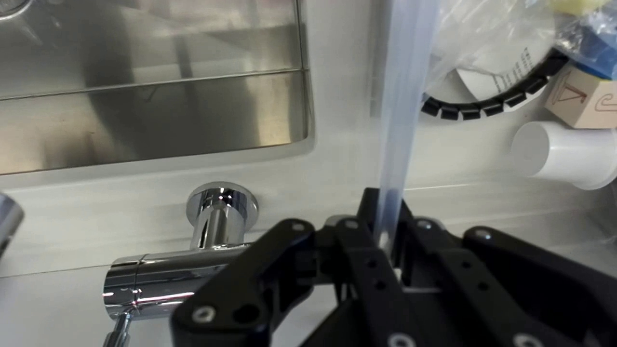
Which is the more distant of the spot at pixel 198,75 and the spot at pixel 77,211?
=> The spot at pixel 198,75 is the farther one.
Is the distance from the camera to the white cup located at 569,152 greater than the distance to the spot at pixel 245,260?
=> yes
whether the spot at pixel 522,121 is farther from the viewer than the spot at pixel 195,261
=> yes
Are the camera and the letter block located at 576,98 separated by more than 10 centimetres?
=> yes
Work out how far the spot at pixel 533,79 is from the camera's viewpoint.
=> That's 23.2 centimetres.
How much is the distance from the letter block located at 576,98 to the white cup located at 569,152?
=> About 3.5 centimetres apart.
